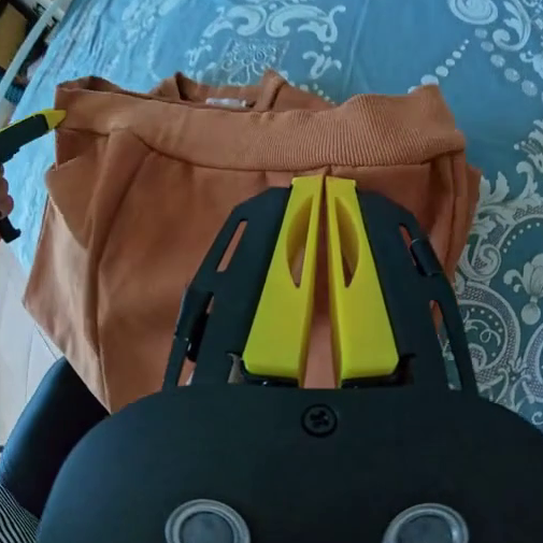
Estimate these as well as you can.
Compute the depth of the spot at pixel (x=136, y=77) in camera coordinates.
=> 0.588m
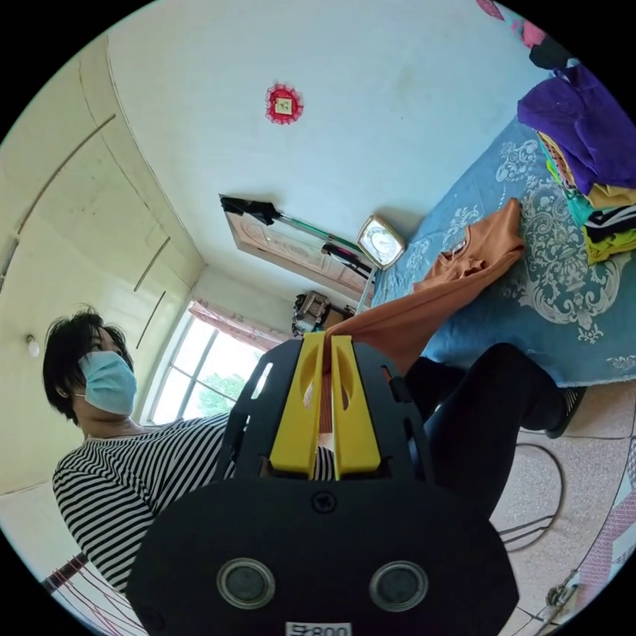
Compute the depth of the spot at pixel (x=154, y=308) in camera coordinates.
=> 3.547m
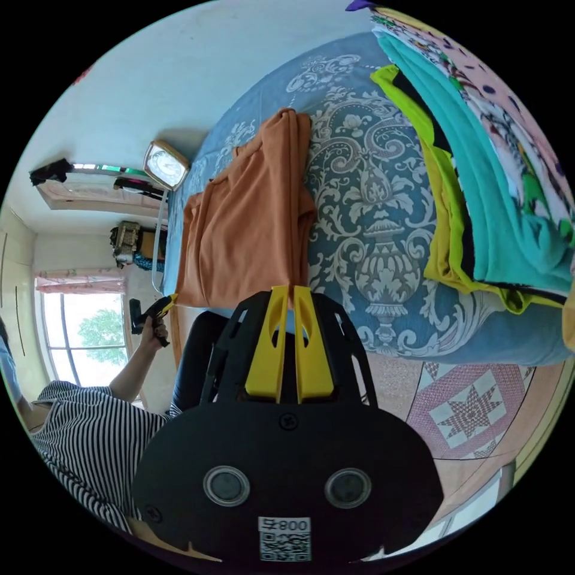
Compute the depth of the spot at pixel (x=197, y=392) in camera coordinates.
=> 0.525m
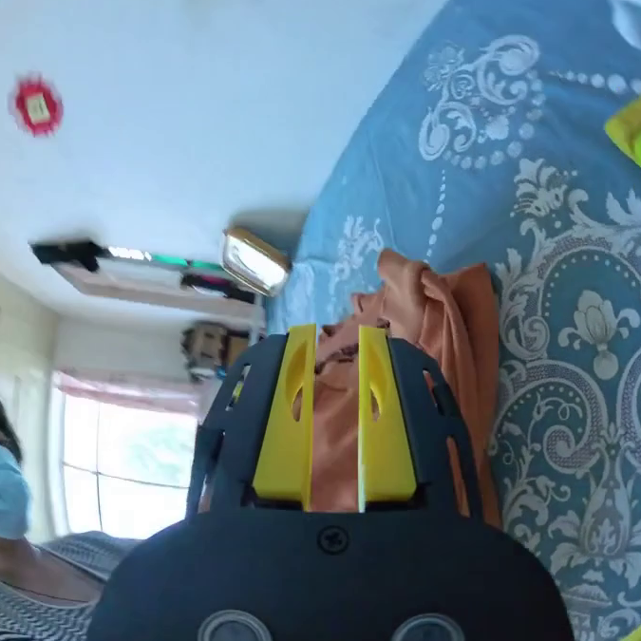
Compute the depth of the spot at pixel (x=202, y=276) in camera coordinates.
=> 1.927m
